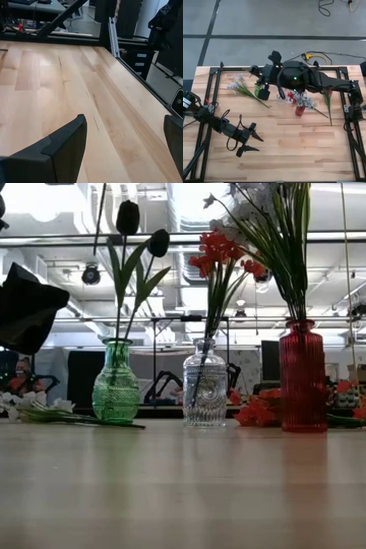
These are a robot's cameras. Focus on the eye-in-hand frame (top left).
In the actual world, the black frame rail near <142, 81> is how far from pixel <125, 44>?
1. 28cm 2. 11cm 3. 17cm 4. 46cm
1
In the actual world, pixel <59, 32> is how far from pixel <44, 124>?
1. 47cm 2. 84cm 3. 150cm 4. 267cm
1
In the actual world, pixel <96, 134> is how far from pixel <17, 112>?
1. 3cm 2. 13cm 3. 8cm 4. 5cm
2
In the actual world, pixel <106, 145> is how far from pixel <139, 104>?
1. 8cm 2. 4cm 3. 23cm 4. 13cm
4
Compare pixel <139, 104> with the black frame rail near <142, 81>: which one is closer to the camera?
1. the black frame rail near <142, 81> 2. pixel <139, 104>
2
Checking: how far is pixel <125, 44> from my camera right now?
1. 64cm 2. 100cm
1
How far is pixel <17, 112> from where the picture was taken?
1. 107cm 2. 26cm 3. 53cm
2
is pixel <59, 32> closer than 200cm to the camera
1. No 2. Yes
2
